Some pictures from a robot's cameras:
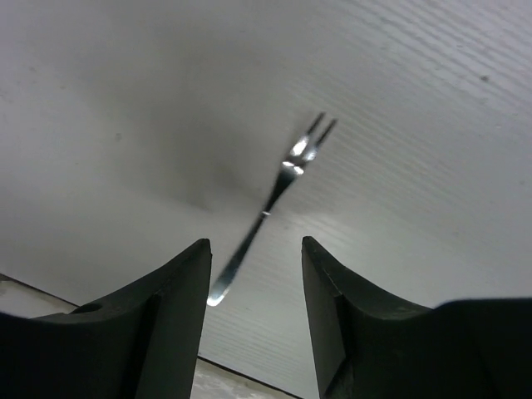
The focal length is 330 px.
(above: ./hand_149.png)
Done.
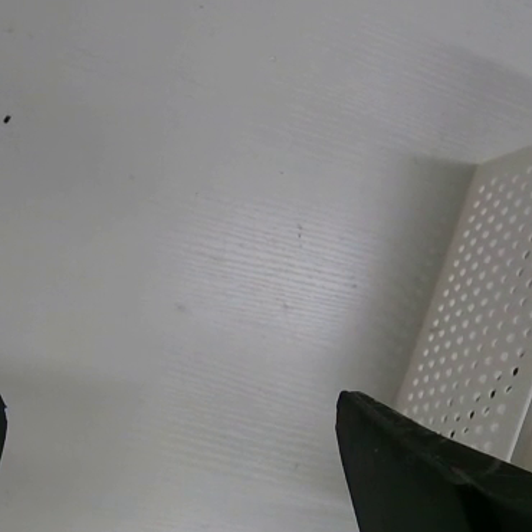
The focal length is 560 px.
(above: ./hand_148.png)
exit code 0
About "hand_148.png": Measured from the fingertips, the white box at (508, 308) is 0.205m away.
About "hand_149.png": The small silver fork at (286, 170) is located 0.038m from the end effector's fingertips.
